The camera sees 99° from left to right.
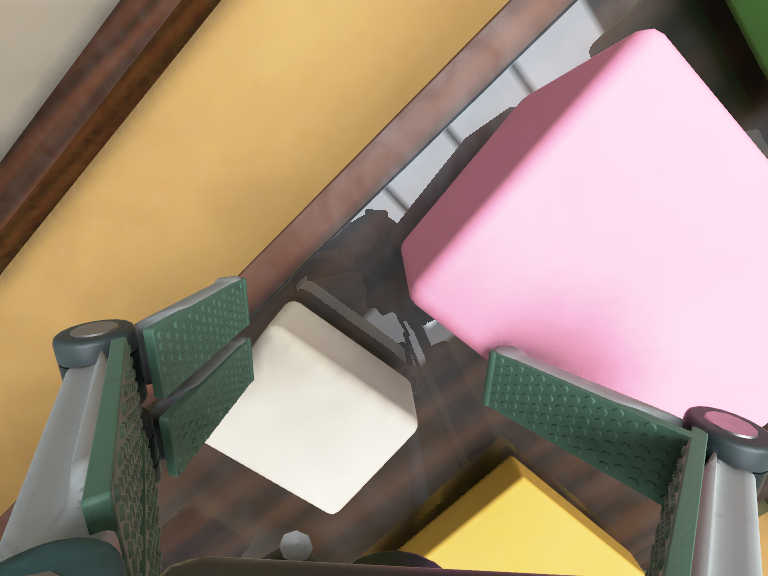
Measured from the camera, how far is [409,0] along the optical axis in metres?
0.742

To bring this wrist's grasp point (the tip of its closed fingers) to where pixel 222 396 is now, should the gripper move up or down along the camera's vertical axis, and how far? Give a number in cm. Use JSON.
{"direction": "down", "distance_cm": 2.1}

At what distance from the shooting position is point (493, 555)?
295mm

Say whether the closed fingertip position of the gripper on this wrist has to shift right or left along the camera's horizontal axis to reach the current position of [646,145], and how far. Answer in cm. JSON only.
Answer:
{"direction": "right", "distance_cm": 9.3}

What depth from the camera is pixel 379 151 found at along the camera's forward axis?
0.249m

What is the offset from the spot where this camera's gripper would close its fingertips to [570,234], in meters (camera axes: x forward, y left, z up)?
(-0.043, -0.071, 0.049)

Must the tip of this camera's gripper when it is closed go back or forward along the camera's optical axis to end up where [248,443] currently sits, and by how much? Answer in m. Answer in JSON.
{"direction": "forward", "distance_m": 0.043}

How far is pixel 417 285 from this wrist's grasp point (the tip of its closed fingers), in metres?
0.045

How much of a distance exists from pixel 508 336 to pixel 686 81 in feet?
0.357

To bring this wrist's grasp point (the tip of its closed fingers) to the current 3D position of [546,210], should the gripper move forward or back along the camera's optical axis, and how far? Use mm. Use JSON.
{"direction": "back", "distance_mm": 46}

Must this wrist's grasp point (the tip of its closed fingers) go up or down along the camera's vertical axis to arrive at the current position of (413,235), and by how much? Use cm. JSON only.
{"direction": "up", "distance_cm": 6.3}

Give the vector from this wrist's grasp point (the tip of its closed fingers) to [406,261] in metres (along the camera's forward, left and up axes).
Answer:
(0.011, -0.011, 0.043)

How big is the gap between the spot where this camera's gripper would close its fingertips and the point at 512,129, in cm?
13.0

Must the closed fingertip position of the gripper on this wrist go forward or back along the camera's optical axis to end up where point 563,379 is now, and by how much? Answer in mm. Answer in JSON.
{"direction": "back", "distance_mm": 53}

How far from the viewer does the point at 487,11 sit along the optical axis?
2.464 ft

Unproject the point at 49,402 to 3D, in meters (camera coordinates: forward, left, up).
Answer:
(0.995, 1.003, -0.343)

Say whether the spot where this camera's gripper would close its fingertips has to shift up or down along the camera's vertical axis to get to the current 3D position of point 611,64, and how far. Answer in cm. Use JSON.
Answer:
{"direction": "up", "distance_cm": 10.6}

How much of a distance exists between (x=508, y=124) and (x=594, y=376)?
0.467ft

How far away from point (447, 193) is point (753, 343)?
162mm

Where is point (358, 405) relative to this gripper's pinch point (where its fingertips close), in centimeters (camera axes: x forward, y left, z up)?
(3.7, 1.8, -4.6)
